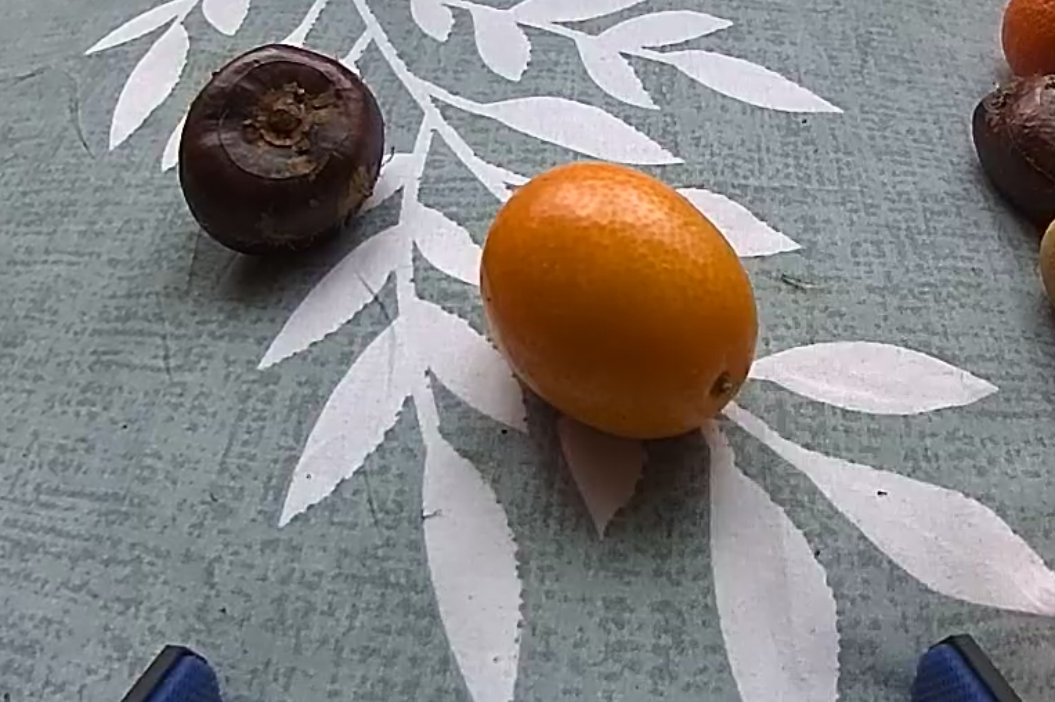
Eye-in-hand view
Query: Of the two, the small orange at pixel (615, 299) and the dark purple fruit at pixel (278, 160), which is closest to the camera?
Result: It's the small orange.
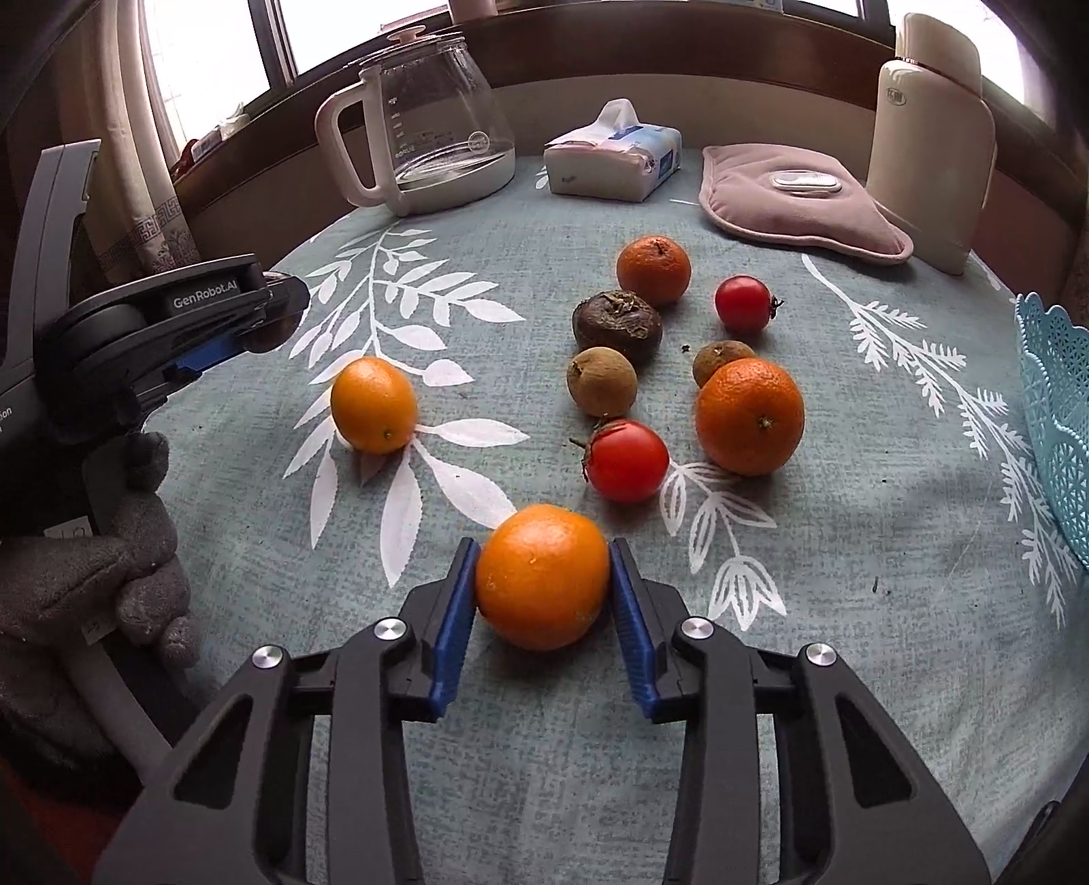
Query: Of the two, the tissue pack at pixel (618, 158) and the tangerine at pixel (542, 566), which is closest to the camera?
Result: It's the tangerine.
